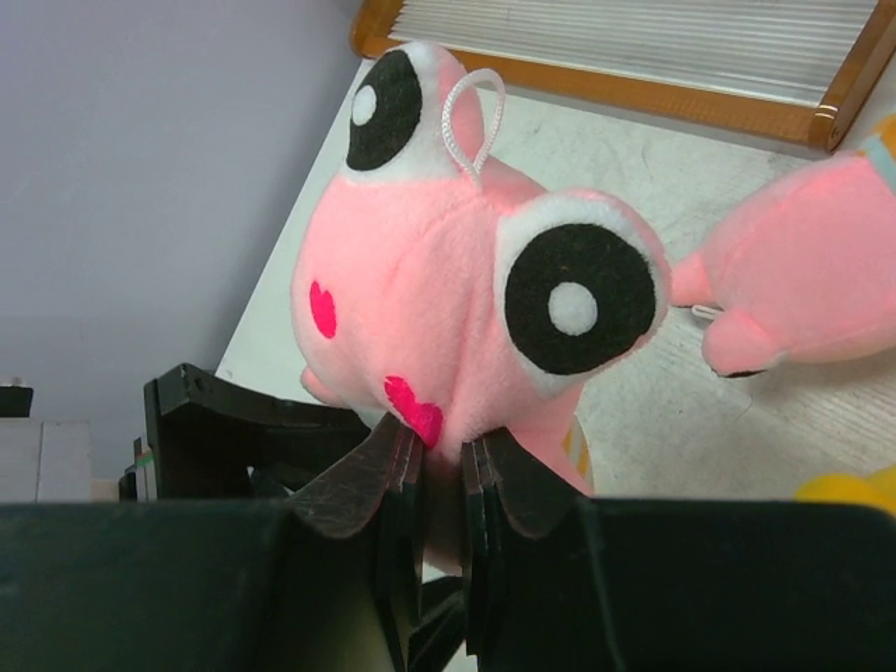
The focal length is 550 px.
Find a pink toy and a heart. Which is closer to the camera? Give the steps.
Pink toy: pixel (798, 266), depth ≈ 25.4 cm
Heart: pixel (422, 416), depth ≈ 11.3 cm
Comparison: 11.3 < 25.4
Closer to the camera: heart
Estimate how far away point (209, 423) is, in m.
0.195
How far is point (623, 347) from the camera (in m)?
0.102
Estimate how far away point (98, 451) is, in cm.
67.4
